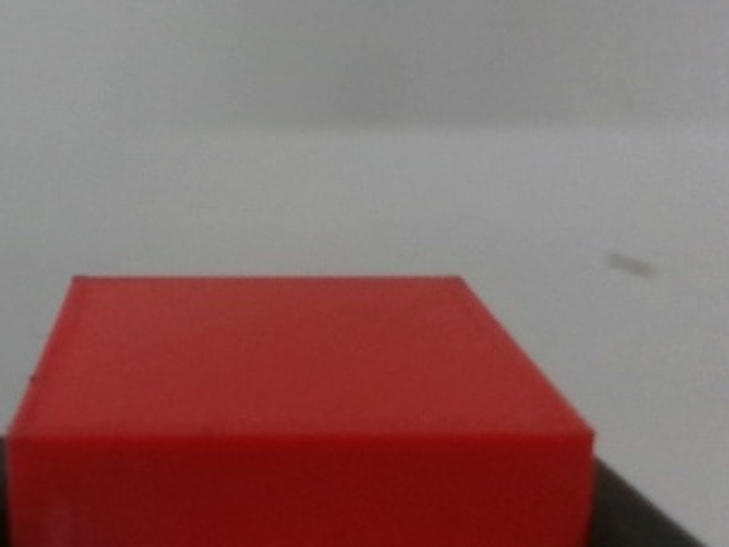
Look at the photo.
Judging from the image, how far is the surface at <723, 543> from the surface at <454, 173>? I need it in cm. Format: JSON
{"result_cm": 9.7}
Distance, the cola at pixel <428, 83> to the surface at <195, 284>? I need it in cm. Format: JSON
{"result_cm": null}
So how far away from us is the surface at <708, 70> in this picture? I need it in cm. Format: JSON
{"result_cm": 21.7}
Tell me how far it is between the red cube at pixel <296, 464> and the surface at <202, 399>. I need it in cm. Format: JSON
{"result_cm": 1.4}
